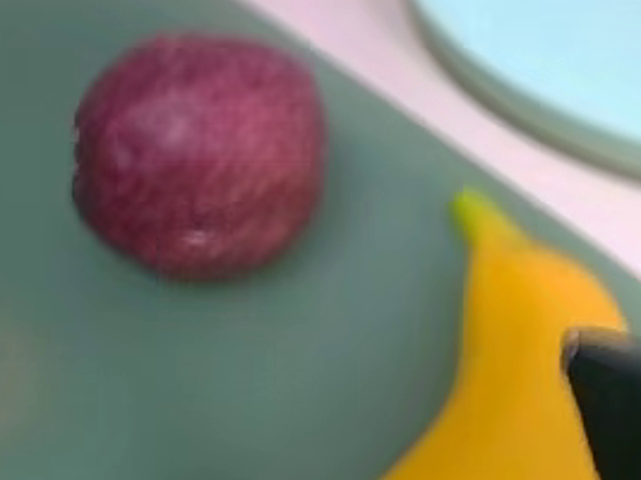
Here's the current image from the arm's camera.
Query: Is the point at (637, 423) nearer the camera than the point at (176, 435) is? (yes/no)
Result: yes
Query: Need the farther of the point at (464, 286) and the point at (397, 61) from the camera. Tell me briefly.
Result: Looks like the point at (397, 61).
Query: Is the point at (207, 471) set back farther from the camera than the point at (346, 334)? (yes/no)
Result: no
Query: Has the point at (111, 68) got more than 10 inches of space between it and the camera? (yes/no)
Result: no
